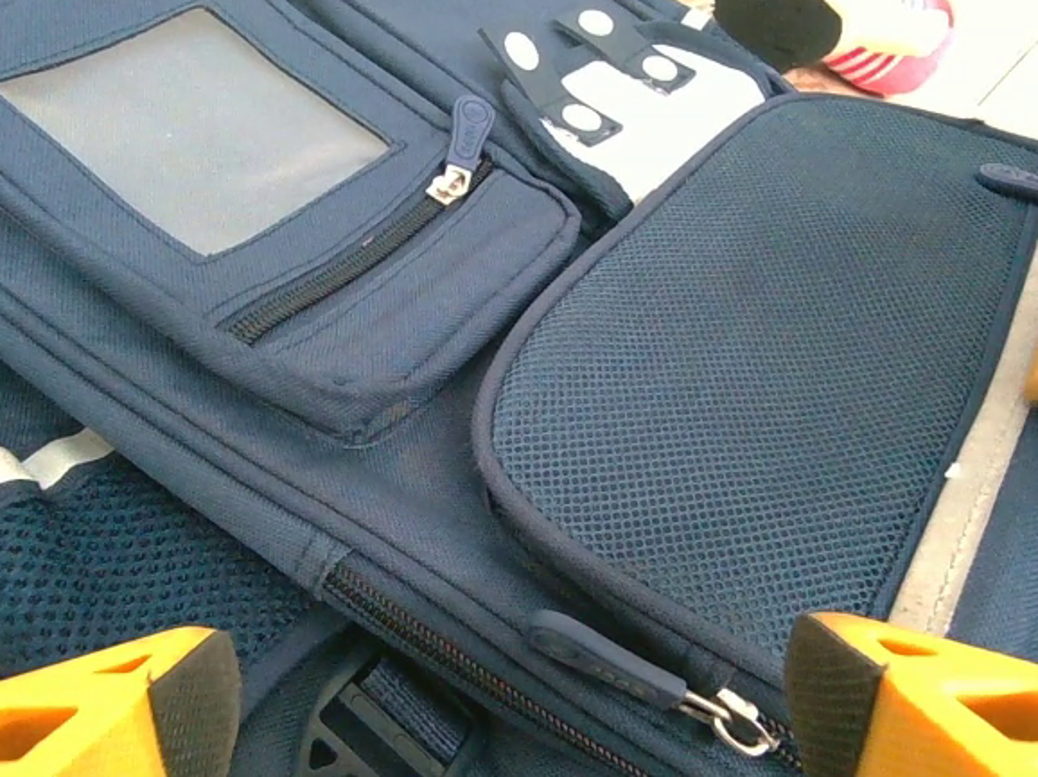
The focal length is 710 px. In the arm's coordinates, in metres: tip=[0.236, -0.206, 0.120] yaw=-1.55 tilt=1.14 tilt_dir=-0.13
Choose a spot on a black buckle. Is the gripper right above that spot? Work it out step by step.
Black buckle: pixel (372, 759)
Where the gripper would land: (442, 734)
Error right in the picture: about -0.012 m
Error up in the picture: about -0.004 m
Picture right, in the arm's axes = (cos(yaw), sin(yaw)) = (cos(-1.55), sin(-1.55)) = (0.021, -1.000)
Picture up, in the arm's axes = (-sin(yaw), cos(yaw)) = (1.000, 0.021)
Move = error right * picture right + error up * picture up = -0.012 * (0.021, -1.000) + (-0.004) * (1.000, 0.021) = (-0.004, 0.012) m
Target = tip + move = (0.236, -0.206) + (-0.004, 0.012) = (0.232, -0.194) m
Distance to move = sqrt((-0.004)^2 + 0.012^2) = 0.013 m
Lined up (within 0.02 m)? 0.013 < 0.02, so yes
